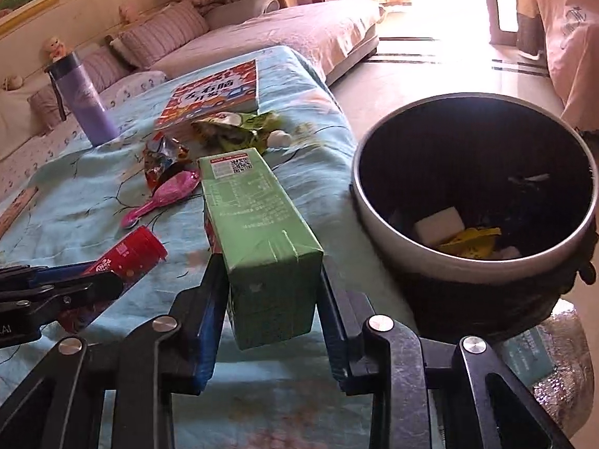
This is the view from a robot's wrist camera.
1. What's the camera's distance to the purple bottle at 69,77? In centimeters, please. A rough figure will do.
~48 cm
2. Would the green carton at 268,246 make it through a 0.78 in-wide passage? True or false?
false
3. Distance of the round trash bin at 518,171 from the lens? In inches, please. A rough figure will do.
~9 in
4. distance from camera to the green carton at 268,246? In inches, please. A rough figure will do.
~4 in
